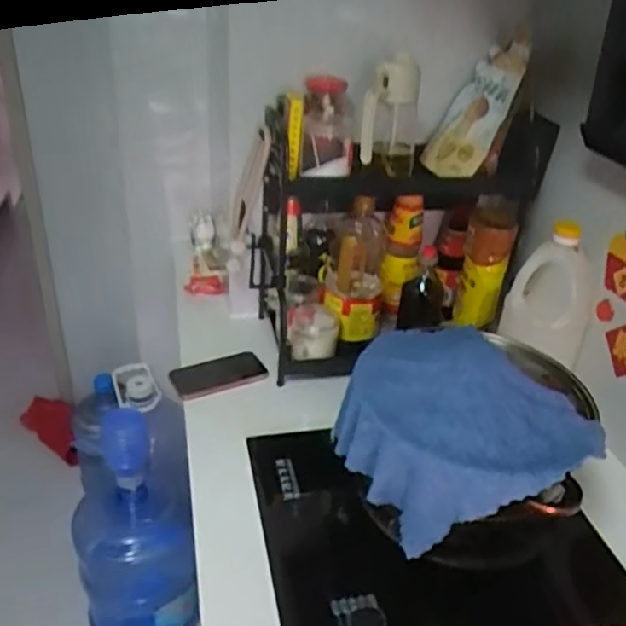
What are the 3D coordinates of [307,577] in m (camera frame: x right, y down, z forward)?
(-0.011, 0.525, 1.235)

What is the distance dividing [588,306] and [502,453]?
41.3 centimetres

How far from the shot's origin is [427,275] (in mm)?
1013

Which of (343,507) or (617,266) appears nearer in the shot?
(617,266)

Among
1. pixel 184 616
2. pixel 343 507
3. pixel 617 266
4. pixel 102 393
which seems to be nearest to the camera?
pixel 617 266

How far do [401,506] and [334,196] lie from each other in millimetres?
528

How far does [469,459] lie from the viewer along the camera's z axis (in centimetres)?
59.3

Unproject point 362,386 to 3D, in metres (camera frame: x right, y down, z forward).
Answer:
(0.055, 0.081, 0.682)

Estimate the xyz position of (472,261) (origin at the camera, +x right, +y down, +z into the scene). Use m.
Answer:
(0.258, -0.083, 1.007)

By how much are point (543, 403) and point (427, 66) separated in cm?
51.5

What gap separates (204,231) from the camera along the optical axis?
1368 mm

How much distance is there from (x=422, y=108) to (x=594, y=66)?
244 mm

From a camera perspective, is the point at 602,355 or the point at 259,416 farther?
the point at 259,416

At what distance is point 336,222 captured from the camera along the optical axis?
1058 millimetres

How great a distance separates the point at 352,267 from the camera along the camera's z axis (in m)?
1.017

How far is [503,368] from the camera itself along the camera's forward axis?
68.0 centimetres

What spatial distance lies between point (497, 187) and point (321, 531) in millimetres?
746

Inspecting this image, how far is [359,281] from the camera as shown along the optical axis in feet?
3.317

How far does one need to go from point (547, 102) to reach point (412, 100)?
0.215 meters

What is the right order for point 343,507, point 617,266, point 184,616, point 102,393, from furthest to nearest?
point 102,393 → point 184,616 → point 343,507 → point 617,266

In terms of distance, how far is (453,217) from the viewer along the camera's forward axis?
3.644ft

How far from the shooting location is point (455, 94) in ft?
3.400
